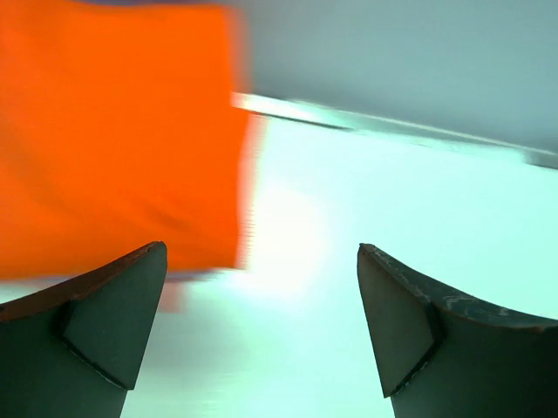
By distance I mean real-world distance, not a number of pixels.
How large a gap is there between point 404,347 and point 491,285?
44.6cm

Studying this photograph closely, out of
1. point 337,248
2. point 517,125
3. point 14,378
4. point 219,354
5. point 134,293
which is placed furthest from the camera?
point 517,125

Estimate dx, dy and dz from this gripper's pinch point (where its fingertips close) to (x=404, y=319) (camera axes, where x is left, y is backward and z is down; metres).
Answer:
(-0.042, 0.055, 0.013)

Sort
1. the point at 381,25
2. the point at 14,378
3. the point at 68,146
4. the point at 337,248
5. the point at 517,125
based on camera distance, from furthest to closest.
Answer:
the point at 517,125 → the point at 337,248 → the point at 381,25 → the point at 68,146 → the point at 14,378

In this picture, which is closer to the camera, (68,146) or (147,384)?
(68,146)

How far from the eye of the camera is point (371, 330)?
5.04 inches

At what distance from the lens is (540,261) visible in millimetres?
487

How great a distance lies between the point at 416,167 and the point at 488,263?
6.49 inches

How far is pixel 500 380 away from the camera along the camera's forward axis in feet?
0.191

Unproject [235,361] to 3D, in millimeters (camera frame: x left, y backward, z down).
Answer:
(37, -350, 153)

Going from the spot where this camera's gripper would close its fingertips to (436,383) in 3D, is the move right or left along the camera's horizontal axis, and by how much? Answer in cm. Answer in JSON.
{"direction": "right", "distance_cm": 4.2}

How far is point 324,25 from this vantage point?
1.017 ft

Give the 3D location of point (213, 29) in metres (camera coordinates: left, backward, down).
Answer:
(0.046, -0.267, -0.144)

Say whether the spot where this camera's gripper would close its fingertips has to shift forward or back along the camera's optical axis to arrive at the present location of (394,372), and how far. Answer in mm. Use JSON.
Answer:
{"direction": "back", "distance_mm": 46}

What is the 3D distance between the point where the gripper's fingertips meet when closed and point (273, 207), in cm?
23.9

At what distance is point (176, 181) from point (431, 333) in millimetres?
202

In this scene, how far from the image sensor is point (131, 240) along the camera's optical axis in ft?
0.778

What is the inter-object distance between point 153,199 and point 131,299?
13.5 cm

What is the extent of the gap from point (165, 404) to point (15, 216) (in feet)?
0.722

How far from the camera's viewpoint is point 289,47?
13.41 inches

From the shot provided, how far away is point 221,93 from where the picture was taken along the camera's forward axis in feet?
0.852

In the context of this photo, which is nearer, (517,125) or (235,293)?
(235,293)

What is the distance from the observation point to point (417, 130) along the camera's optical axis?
475mm

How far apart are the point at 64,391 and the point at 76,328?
1.4 centimetres

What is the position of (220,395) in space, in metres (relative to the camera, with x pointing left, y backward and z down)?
(0.052, -0.340, 0.184)

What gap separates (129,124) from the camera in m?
0.241

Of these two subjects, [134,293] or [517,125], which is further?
[517,125]
